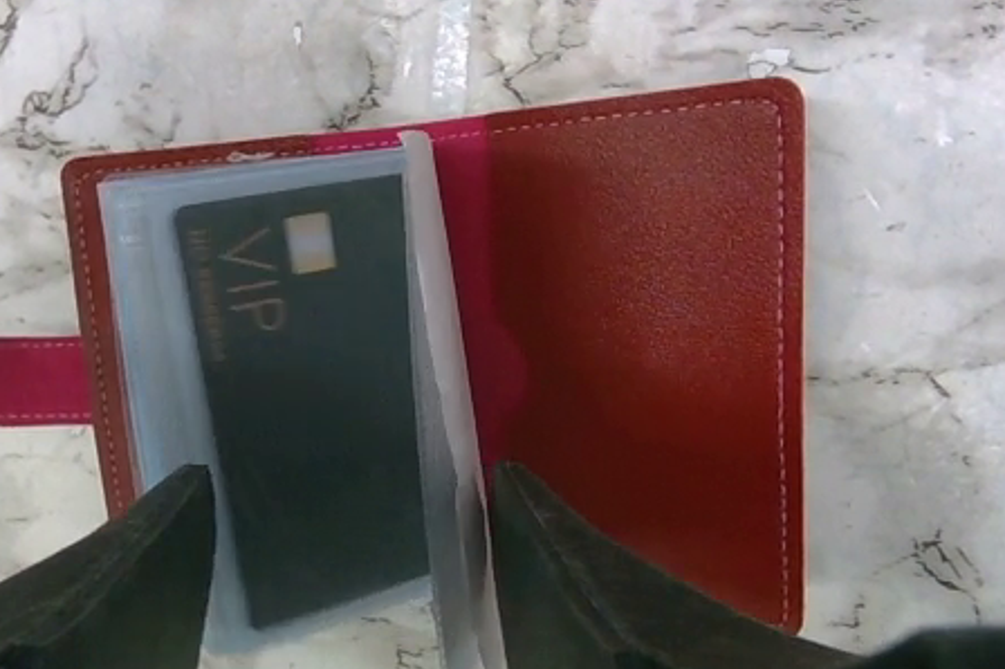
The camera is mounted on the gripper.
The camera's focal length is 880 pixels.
To reach the red leather card holder located at (x=627, y=230), does the grey VIP credit card need to go left or right, judging by the image? -> Right.
Does the grey VIP credit card have a width smaller than 0.049 metres? True or false? -> True.
